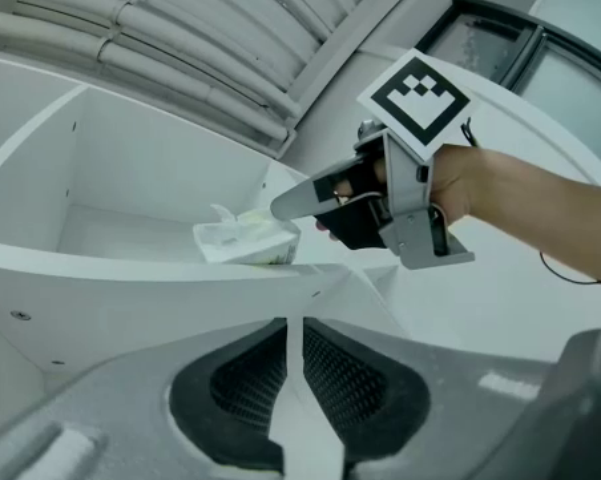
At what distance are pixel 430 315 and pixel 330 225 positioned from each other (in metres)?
0.448

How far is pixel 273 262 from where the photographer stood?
0.651ft

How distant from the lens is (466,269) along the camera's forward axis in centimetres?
66.0

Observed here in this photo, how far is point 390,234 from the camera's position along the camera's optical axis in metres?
0.155

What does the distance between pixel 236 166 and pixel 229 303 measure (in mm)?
334

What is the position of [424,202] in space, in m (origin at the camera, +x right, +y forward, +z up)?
(0.084, 0.121, 0.024)

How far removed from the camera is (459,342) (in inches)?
15.72

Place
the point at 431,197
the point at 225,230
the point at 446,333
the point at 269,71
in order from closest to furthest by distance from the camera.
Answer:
the point at 431,197 < the point at 225,230 < the point at 446,333 < the point at 269,71

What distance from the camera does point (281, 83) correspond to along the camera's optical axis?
1.152 metres

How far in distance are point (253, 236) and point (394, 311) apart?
0.487 meters

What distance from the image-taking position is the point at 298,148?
50.17 inches

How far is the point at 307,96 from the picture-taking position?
1107 mm

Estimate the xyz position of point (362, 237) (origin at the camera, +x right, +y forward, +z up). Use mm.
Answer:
(64, 202, 2)

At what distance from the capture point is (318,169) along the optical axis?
45.53 inches

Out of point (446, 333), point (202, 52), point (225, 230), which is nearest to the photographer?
point (225, 230)

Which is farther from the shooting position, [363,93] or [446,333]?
[446,333]

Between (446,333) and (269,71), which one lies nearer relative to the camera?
(446,333)

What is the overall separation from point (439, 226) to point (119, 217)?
53.4 cm

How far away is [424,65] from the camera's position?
0.096m

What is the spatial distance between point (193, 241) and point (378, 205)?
426 mm

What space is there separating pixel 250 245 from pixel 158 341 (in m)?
0.146

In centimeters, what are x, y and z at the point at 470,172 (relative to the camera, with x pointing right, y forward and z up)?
(13.3, 12.4, 5.0)

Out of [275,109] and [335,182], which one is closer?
[335,182]
